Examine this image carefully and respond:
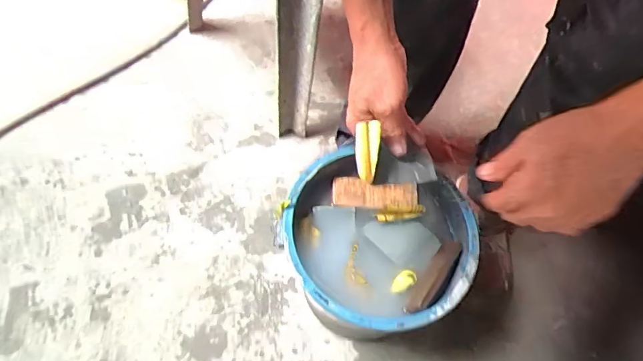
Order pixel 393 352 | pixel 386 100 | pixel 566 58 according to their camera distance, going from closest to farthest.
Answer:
pixel 386 100, pixel 566 58, pixel 393 352

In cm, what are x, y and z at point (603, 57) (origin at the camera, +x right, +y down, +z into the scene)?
(31.9, -13.9, 49.8)

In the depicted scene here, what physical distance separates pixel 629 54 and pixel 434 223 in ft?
1.040

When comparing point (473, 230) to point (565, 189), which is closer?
point (565, 189)

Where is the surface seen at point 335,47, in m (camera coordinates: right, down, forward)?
(0.035, -0.342, 1.132)

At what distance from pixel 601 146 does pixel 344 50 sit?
2.884ft

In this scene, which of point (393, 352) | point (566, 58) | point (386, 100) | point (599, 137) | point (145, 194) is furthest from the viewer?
point (145, 194)

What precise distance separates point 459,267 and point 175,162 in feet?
2.073

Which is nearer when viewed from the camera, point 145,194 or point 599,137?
point 599,137

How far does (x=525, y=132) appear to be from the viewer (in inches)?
14.95

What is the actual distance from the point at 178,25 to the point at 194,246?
0.668 m

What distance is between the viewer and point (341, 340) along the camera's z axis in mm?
758

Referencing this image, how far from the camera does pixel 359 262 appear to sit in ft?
2.035

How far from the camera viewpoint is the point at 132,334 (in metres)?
0.761

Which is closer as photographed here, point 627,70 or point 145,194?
point 627,70

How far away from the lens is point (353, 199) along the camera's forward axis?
0.677 meters

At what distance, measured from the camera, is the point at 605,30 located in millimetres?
482

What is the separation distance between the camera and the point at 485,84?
1112 millimetres

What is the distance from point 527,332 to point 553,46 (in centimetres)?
49.8

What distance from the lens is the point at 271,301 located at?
2.612 feet

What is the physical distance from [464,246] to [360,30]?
0.330 meters

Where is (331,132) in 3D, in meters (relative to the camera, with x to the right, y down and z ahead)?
(0.022, -0.110, 1.018)

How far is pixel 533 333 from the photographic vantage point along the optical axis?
0.782 m
